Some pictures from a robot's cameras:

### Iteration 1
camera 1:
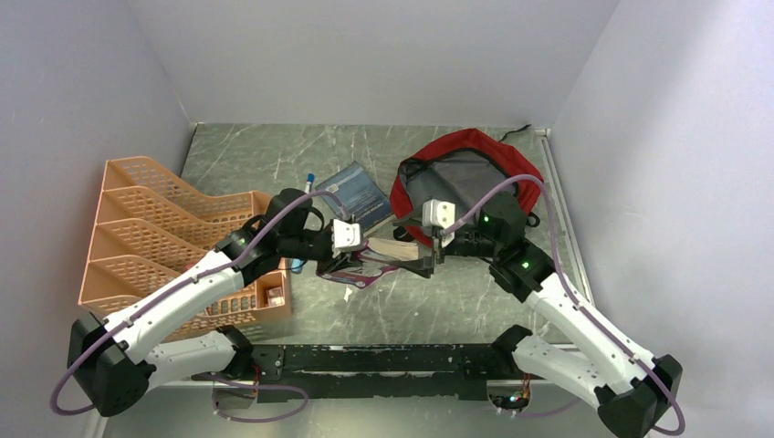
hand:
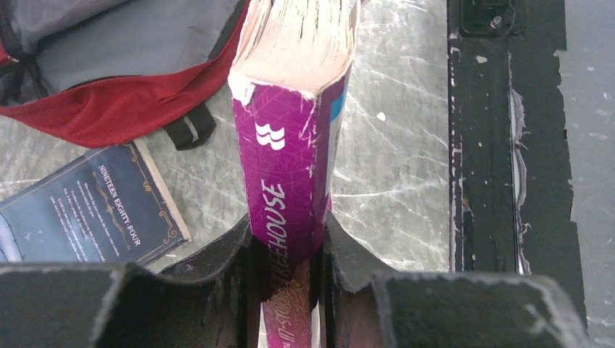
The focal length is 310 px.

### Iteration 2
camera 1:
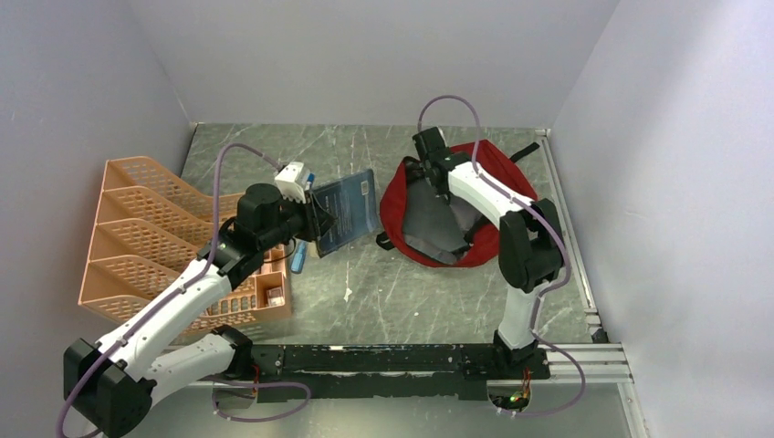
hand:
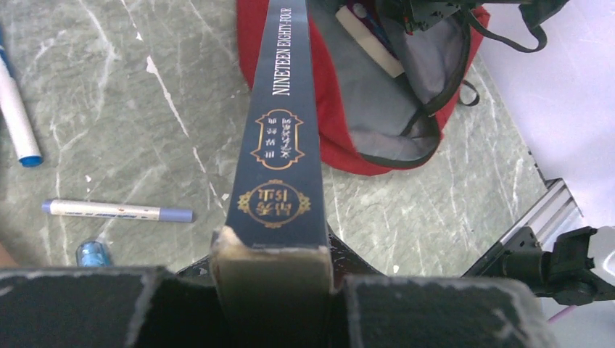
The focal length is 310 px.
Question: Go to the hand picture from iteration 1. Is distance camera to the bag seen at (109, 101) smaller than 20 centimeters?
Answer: no

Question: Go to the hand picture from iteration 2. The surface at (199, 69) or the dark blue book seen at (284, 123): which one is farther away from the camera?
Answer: the surface at (199, 69)

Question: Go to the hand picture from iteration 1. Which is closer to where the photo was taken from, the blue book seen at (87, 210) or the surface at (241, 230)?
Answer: the surface at (241, 230)

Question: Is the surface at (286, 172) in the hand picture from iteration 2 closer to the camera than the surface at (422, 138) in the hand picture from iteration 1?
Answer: yes

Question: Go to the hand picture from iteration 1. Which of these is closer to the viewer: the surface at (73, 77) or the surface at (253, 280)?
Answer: the surface at (253, 280)

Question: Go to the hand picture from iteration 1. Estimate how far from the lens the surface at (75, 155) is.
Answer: 38.1 centimeters

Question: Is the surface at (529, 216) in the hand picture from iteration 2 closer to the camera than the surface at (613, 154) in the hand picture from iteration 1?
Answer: no

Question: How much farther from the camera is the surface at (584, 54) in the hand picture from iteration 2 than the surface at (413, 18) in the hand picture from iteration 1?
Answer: 17.8 centimeters

